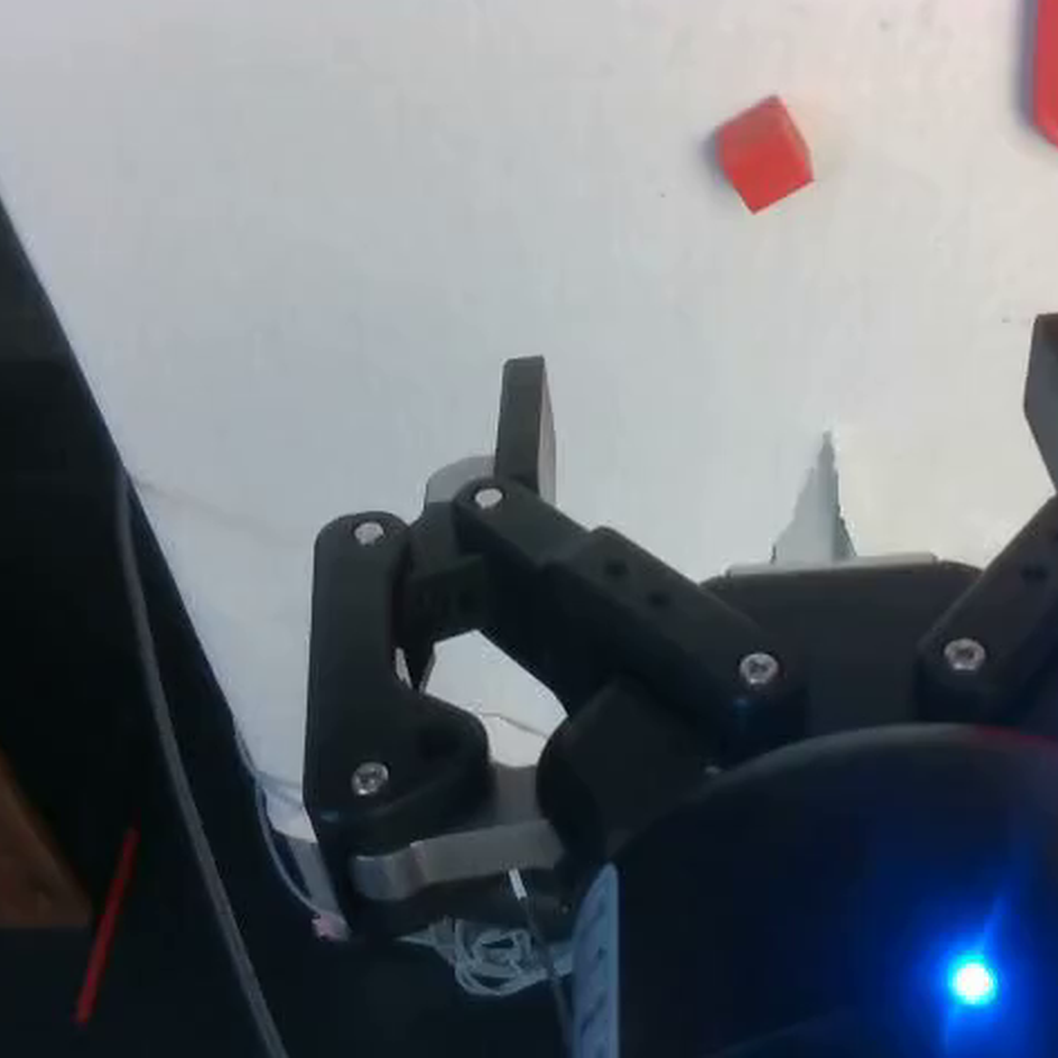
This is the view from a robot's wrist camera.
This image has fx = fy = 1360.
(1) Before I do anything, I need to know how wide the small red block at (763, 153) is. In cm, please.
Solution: 3.6 cm
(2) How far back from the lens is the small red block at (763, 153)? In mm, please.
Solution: 556 mm
